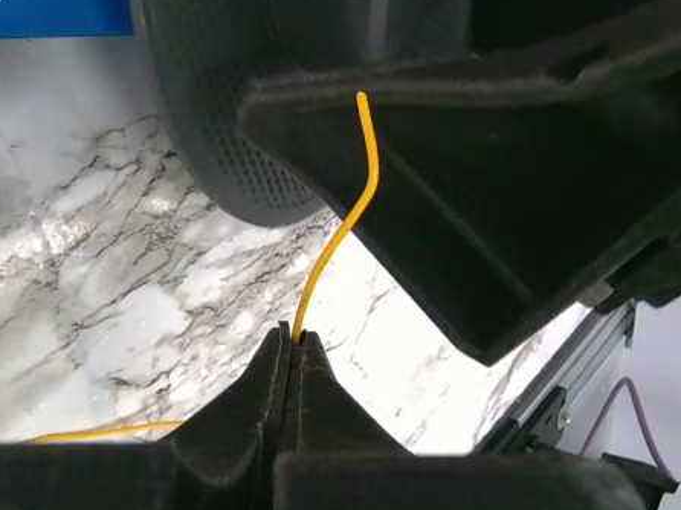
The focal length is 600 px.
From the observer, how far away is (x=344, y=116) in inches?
4.85

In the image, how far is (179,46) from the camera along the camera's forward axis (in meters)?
0.151

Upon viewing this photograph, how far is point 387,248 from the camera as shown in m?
0.132

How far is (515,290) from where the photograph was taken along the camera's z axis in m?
0.118

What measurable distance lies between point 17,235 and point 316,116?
0.380ft

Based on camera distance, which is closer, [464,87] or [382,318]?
[464,87]

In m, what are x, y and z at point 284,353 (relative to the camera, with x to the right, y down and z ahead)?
(-0.012, 0.020, 0.124)

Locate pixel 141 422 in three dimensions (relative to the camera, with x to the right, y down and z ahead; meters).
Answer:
(-0.081, 0.068, 0.237)

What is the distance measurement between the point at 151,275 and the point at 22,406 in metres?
0.064

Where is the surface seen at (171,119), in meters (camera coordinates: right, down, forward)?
(-0.044, -0.035, 0.155)

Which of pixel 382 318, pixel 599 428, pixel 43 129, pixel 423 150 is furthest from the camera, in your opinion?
pixel 599 428

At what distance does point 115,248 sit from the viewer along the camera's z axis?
212mm

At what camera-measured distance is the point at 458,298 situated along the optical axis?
12.8cm

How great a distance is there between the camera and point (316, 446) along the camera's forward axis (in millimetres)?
78

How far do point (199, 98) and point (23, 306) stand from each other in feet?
0.305

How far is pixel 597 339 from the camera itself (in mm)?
697

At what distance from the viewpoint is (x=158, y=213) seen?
0.730 ft

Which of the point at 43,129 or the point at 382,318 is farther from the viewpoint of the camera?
the point at 382,318

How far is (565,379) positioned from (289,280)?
1.504 ft

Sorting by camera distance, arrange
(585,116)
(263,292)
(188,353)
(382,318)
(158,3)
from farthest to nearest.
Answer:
(382,318) > (263,292) > (188,353) > (158,3) > (585,116)

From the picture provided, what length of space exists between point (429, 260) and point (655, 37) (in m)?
0.063

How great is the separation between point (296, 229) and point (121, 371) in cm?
10.2

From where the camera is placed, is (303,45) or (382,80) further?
(303,45)
